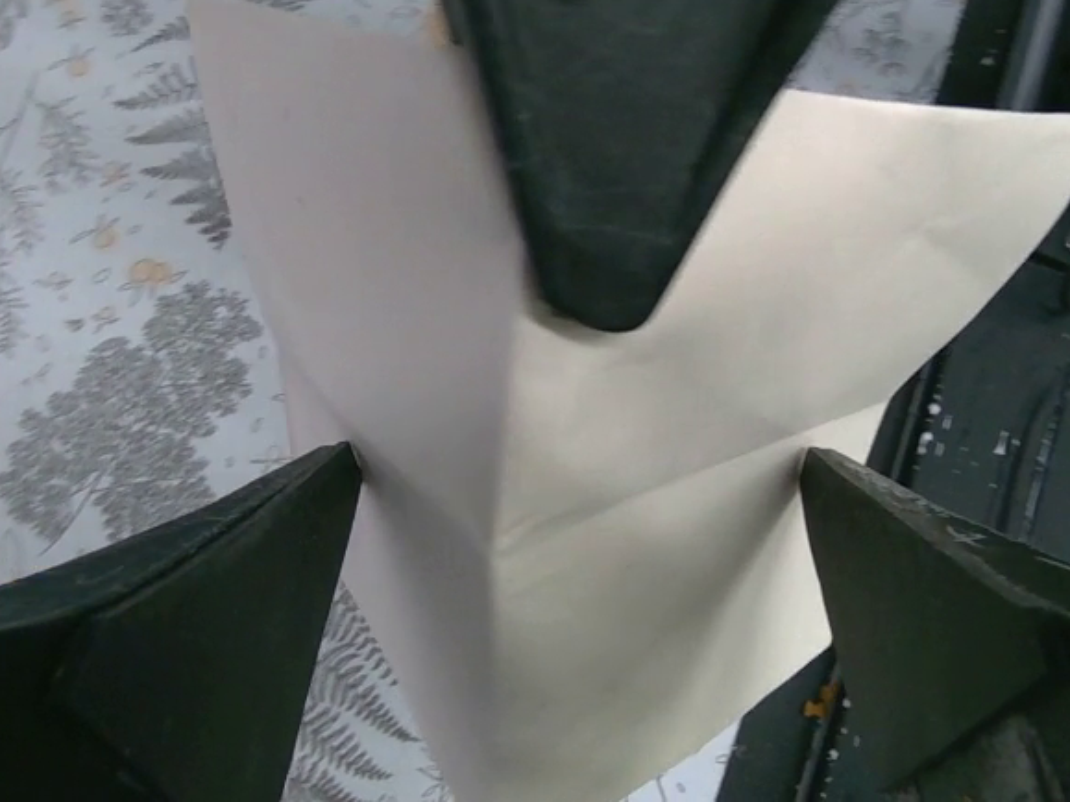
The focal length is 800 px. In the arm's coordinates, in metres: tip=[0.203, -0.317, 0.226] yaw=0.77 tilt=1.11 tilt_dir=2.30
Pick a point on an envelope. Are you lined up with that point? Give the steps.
Envelope: at (579, 571)
Spot straight below the gripper: (574, 467)
Gap right in the image ≈ 0.000 m
Gap up in the image ≈ -0.018 m
Image right, in the arm's axes = (cos(yaw), sin(yaw)) = (cos(0.77), sin(0.77)) = (0.718, 0.696)
Image up, in the arm's axes = (-sin(yaw), cos(yaw)) = (-0.696, 0.718)
Move = gap right × image right + gap up × image up = 0.000 × (0.718, 0.696) + (-0.018) × (-0.696, 0.718) = (0.013, -0.013) m
New position = tip + move = (0.203, -0.317) + (0.013, -0.013) = (0.216, -0.330) m
Length of the move = √(0.013² + (-0.013)²) = 0.018 m
Lined up (within 0.02 m)? 0.018 < 0.02, so yes
